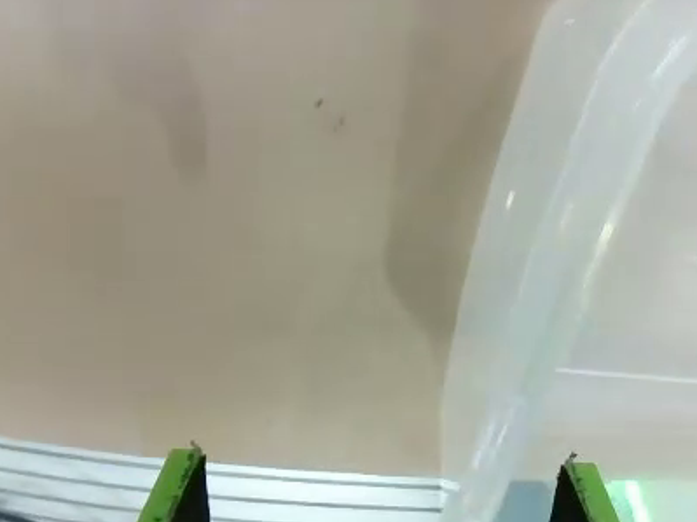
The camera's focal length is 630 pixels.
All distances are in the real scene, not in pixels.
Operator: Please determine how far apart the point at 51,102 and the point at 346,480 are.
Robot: I'd say 38.6 centimetres.
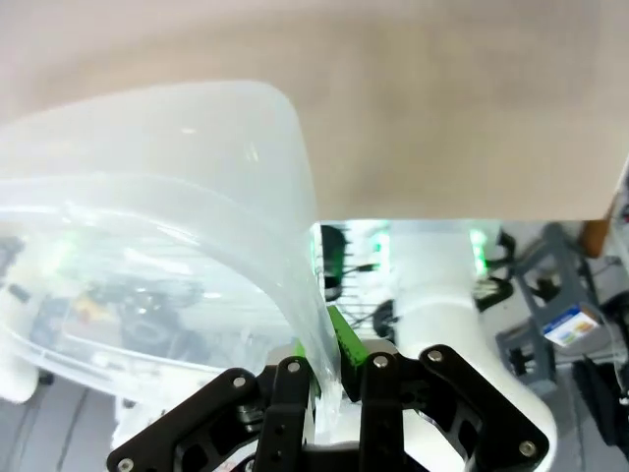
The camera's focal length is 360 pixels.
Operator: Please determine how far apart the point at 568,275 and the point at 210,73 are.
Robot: I'd say 153.7 centimetres.
